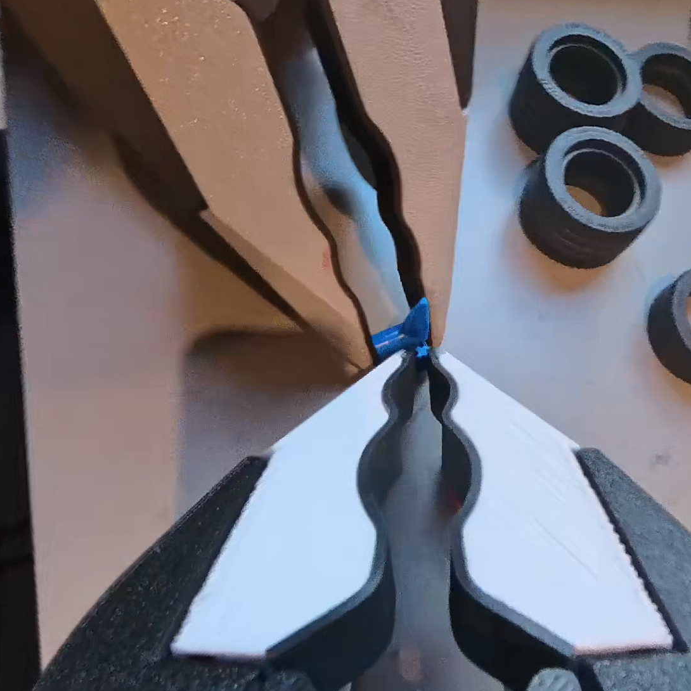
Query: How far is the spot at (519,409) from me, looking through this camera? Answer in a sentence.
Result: The depth of the spot at (519,409) is 0.105 metres.
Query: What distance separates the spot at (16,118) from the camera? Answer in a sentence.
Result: By my estimate, the spot at (16,118) is 0.191 metres from the camera.
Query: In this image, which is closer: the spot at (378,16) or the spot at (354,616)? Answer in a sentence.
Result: Of the spot at (378,16) and the spot at (354,616), the camera is closer to the spot at (354,616).
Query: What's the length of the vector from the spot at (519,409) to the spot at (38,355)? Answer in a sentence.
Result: From the spot at (519,409) to the spot at (38,355) it is 0.135 metres.
